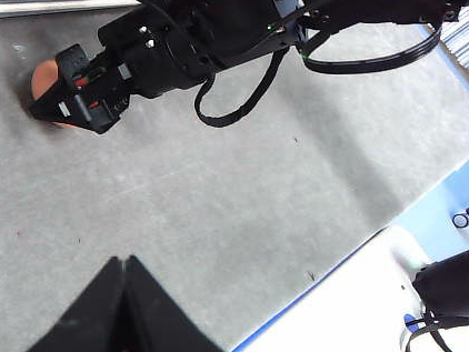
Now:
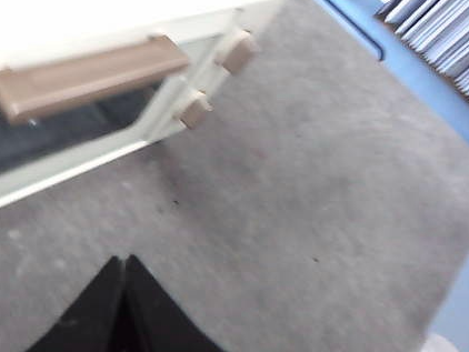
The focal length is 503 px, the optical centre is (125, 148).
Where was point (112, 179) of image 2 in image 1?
hidden
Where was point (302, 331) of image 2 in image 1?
[269, 189]
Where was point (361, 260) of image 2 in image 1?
[338, 151]
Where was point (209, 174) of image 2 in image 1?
hidden
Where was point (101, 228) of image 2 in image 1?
hidden
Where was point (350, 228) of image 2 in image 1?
[333, 124]
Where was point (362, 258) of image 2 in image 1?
[339, 150]
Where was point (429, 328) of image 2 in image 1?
[390, 219]
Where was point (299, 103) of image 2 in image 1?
hidden
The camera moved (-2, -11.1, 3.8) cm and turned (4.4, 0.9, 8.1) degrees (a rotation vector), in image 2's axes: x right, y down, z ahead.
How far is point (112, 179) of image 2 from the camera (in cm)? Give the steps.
In image 1: hidden, so can't triangulate
Depth ≈ 49.2 cm
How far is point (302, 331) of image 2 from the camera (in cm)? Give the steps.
In image 1: (269, 189)
Lens distortion: small
With the camera's turn undone = (269, 189) rotated by (-4.4, -0.9, -8.1) degrees = (269, 207)
Parallax in y = 207 - 331 = -124 px
Pixels from centre = 207 - 148 = 59 px
Depth = (focal length · move down - pixels from centre · move ahead) / parallax = (503 · (-11.1) - 59 · 3.8) / (-124) = (-5583.3 - 224.2) / (-124) = -5807.5 / (-124) = 46.8 cm
